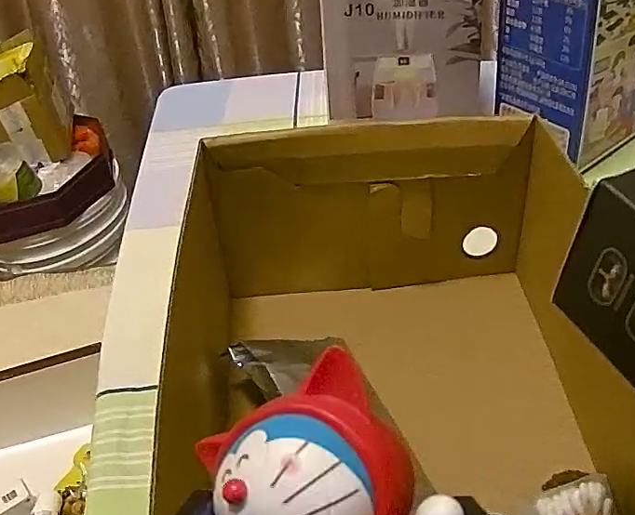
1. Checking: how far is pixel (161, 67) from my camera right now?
about 160.6cm
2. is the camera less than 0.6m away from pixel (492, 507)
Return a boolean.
true
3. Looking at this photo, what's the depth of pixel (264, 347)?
about 37.9cm
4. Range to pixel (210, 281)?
about 40.7cm
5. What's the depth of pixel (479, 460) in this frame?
about 36.9cm
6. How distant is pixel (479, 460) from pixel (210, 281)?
about 18.7cm
